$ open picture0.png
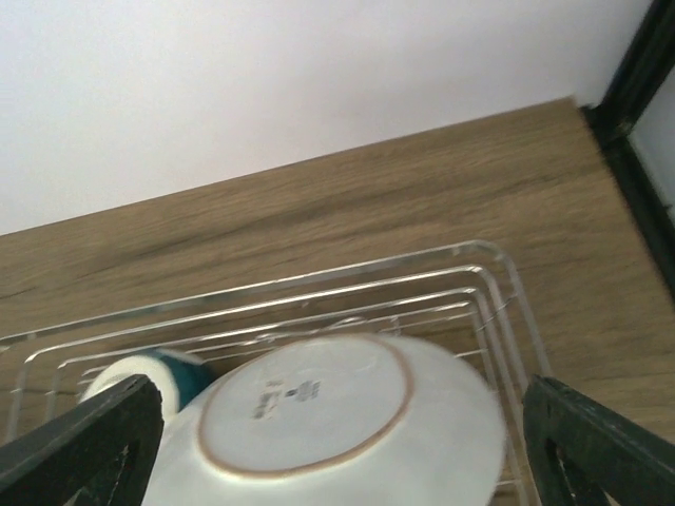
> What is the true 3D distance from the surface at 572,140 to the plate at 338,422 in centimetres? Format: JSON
{"estimate_cm": 35.3}
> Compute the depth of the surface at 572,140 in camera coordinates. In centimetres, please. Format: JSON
{"estimate_cm": 39.7}
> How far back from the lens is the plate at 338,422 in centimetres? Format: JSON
{"estimate_cm": 21.5}
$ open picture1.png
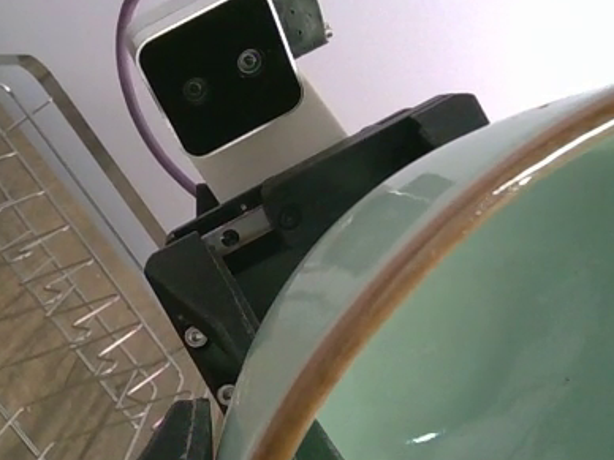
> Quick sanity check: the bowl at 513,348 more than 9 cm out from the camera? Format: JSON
{"estimate": true}
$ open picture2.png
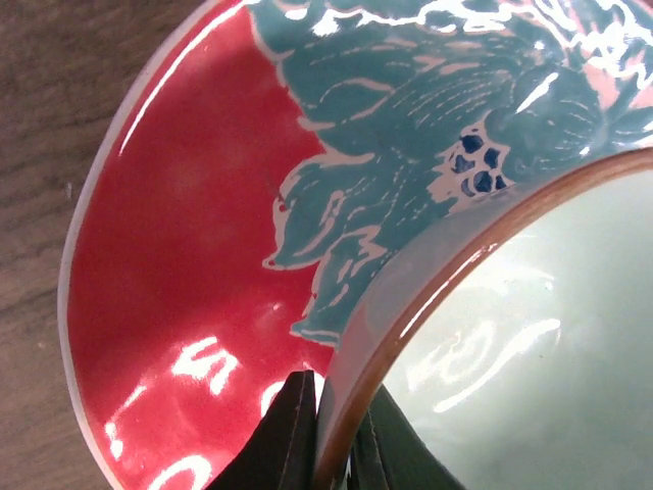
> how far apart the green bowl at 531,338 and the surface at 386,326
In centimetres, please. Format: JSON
{"estimate_cm": 8.2}
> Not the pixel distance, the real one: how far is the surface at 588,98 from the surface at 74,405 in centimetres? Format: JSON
{"estimate_cm": 17.6}
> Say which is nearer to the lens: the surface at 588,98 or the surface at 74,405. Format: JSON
{"estimate": "surface at 74,405"}
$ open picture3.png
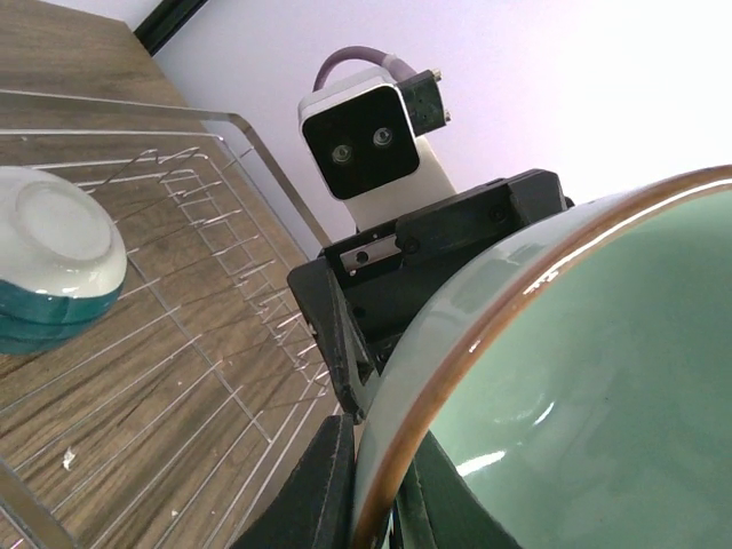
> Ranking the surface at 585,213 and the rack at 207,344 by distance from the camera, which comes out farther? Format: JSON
{"estimate": "rack at 207,344"}
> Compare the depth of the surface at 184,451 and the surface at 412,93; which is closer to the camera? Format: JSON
{"estimate": "surface at 412,93"}
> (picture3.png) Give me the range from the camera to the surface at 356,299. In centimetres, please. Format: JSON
{"estimate_cm": 21.6}
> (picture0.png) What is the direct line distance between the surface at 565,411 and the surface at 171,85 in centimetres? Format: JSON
{"estimate_cm": 37.5}
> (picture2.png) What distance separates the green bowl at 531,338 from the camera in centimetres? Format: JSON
{"estimate_cm": 12.8}
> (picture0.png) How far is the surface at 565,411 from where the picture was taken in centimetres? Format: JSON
{"estimate_cm": 7.6}
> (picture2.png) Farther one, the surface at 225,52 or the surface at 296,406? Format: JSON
{"estimate": "surface at 225,52"}
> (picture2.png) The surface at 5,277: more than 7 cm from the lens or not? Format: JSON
{"estimate": true}
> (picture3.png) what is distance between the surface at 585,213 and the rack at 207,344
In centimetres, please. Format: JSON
{"estimate_cm": 42.3}
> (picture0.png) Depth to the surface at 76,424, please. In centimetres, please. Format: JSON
{"estimate_cm": 6.8}
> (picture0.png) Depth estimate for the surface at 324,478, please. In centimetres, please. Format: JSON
{"estimate_cm": 18.2}
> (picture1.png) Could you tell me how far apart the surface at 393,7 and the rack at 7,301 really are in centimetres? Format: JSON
{"estimate_cm": 48.3}
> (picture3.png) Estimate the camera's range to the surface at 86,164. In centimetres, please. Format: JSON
{"estimate_cm": 42.3}
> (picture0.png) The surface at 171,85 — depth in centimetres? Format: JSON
{"estimate_cm": 35.2}
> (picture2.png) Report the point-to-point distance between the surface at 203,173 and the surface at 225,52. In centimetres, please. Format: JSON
{"estimate_cm": 3.1}
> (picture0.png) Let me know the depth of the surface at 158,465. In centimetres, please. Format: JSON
{"estimate_cm": 22.8}
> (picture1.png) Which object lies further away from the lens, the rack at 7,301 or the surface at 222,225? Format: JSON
{"estimate": "rack at 7,301"}
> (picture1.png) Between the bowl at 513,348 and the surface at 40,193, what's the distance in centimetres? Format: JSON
{"estimate_cm": 55.6}
